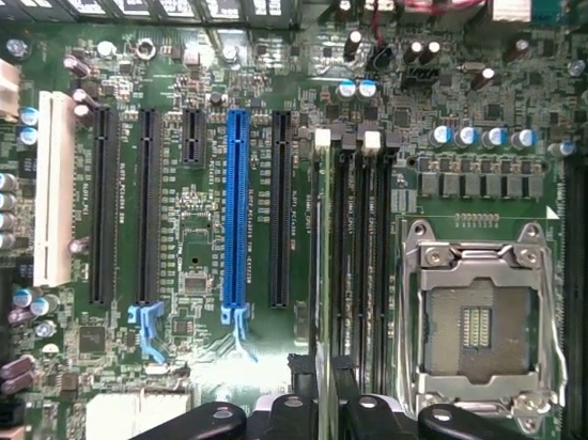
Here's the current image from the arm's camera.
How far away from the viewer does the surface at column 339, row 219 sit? The depth is 20.1 centimeters.
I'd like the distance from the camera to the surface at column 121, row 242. It's roughly 20.0 centimeters from the lens.
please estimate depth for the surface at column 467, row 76 Estimated at 20.4 centimeters.
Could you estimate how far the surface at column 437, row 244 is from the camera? It's 19.9 centimeters away.
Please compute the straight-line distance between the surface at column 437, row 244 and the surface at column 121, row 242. It's about 15.0 centimeters.
